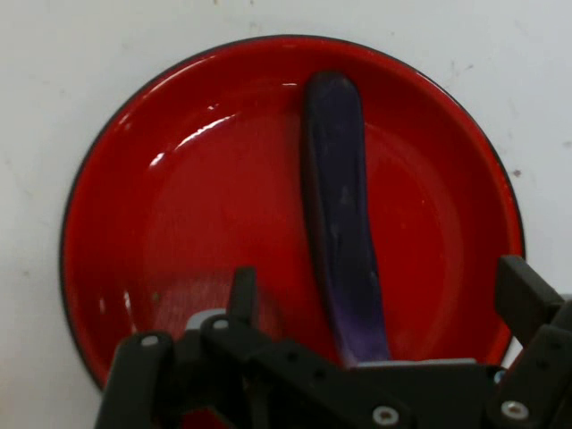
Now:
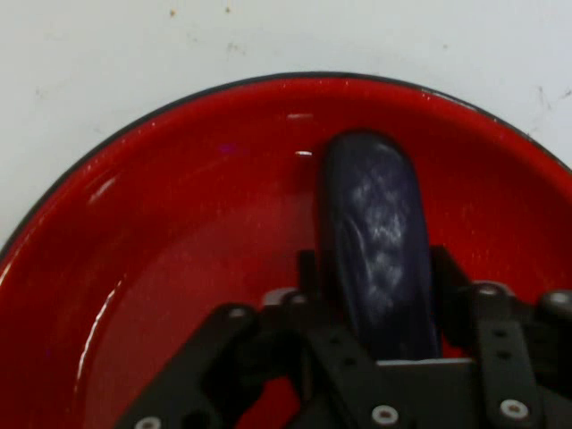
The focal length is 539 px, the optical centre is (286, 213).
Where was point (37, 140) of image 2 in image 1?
[124, 76]
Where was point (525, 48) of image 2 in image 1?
[445, 37]
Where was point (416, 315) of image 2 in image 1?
[353, 169]
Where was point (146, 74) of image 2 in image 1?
[196, 39]
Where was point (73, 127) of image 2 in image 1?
[147, 69]
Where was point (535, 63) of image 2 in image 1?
[451, 46]
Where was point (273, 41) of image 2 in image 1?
[280, 23]
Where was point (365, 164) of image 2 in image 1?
[330, 87]
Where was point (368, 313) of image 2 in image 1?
[325, 166]
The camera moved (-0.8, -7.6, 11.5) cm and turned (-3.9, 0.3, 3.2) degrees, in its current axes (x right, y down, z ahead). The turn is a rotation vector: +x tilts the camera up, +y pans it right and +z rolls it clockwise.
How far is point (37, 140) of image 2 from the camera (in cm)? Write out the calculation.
Same point in image 1: (124, 76)
Lens distortion: small
Without the rotation = (124, 76) rotated by (3.9, -0.3, -3.2) degrees = (109, 46)
Disparity in y = 46 − 140 = -94 px
Pixels from centre = 46 − 213 = -167 px
Depth = (focal length × move down − pixels from centre × move ahead) / disparity = (539 × (-7.6) − (-167) × 11.5) / (-94) = (-4096.4 − (-1920.5)) / (-94) = -2175.9 / (-94) = 23.1 cm
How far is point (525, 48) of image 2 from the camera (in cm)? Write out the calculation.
Same point in image 1: (445, 37)
Lens distortion: small
Without the rotation = (445, 37) rotated by (3.9, -0.3, -3.2) degrees = (435, -13)
Disparity in x = 435 − 525 = -90 px
Pixels from centre = 435 − 286 = 149 px
Depth = (focal length × move right − pixels from centre × move ahead) / disparity = (539 × (-0.8) − 149 × 11.5) / (-90) = (-431.2 − 1713.5) / (-90) = -2144.7 / (-90) = 23.8 cm
